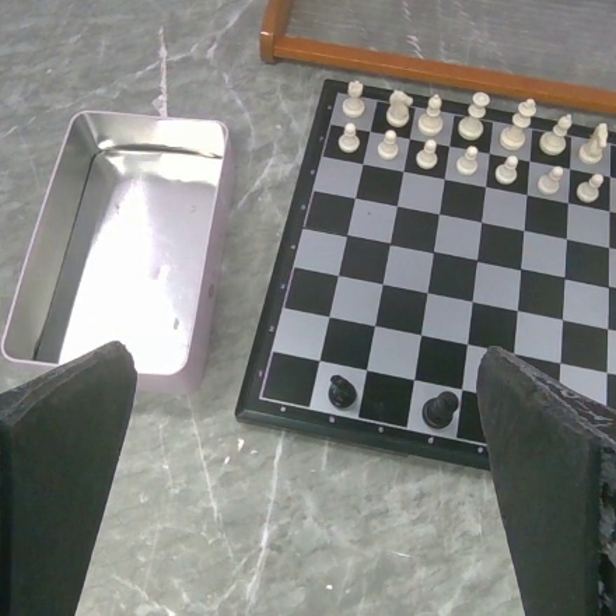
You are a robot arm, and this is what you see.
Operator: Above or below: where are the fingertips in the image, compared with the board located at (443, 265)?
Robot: below
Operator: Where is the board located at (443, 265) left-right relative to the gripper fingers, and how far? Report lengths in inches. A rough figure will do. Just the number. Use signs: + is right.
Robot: 3
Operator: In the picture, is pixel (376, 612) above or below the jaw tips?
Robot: below
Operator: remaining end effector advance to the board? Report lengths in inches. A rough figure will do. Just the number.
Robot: 8
